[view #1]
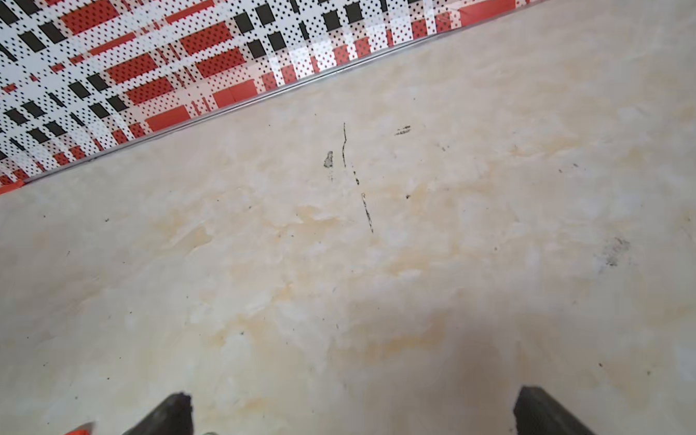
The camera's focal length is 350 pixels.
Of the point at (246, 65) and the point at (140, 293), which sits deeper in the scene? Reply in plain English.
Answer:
Of the point at (246, 65) and the point at (140, 293), the one with the larger depth is the point at (246, 65).
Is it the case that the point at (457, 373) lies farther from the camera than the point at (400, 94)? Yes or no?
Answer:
no
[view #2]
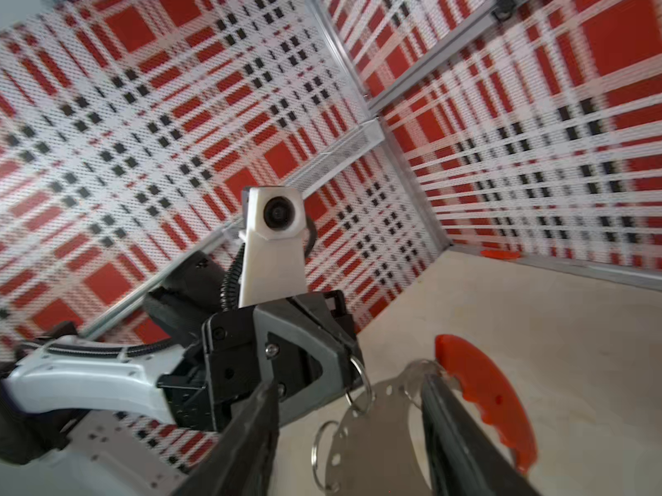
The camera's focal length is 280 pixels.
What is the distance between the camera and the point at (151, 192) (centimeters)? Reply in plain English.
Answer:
From the look of it, the point at (151, 192) is 67.0 cm from the camera.
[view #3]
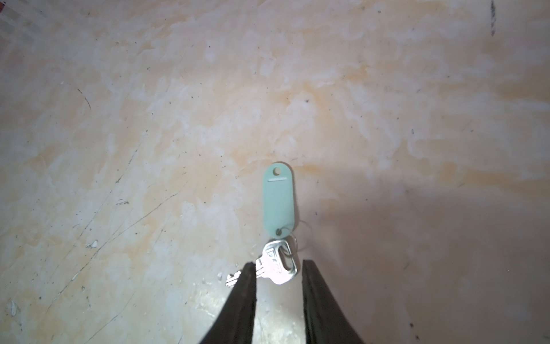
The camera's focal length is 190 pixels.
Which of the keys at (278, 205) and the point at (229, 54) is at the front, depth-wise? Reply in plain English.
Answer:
Of the two, the keys at (278, 205) and the point at (229, 54), the one nearest the camera is the keys at (278, 205).
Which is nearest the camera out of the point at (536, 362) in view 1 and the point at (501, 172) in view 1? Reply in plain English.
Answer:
Between the point at (536, 362) in view 1 and the point at (501, 172) in view 1, the one closer to the camera is the point at (536, 362) in view 1.
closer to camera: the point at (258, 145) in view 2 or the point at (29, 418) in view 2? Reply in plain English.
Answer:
Comparing the point at (258, 145) in view 2 with the point at (29, 418) in view 2, the nearer to the camera is the point at (29, 418) in view 2.
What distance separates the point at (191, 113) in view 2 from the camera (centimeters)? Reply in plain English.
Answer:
From the look of it, the point at (191, 113) in view 2 is 67.3 cm from the camera.
